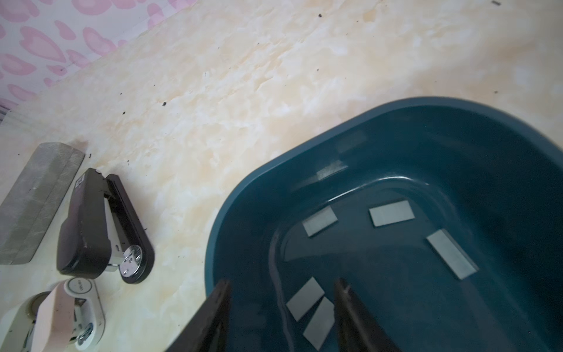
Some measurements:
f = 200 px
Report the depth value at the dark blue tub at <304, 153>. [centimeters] 11.3
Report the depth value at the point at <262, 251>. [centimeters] 15.3
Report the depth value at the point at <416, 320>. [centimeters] 11.6
